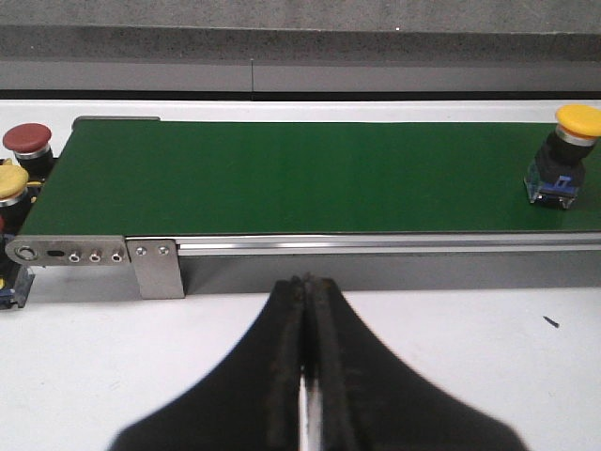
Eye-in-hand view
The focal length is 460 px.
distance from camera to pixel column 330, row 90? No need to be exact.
Depth: 617 millimeters.
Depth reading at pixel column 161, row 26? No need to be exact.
531 millimeters.
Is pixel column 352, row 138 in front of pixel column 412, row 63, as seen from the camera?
Yes.
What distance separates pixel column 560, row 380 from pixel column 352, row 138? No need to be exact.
Just about 255 millimeters.
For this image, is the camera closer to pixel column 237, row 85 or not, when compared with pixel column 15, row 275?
No.
